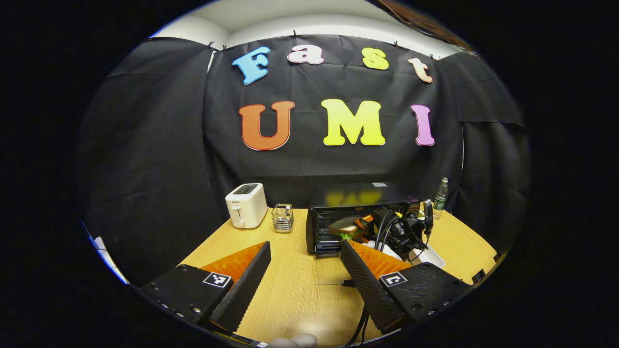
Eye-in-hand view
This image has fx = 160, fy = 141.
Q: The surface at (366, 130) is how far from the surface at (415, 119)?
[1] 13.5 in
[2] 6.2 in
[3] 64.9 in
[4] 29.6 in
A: 1
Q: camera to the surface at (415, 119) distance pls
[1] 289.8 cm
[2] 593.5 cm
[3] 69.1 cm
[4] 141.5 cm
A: 3
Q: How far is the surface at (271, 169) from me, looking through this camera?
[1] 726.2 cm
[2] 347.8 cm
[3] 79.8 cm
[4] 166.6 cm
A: 3
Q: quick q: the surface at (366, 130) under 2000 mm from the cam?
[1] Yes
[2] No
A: 1
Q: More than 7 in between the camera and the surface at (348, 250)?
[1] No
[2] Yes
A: 1
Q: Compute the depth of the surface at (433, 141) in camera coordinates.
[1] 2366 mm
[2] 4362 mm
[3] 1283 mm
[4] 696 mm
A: 4
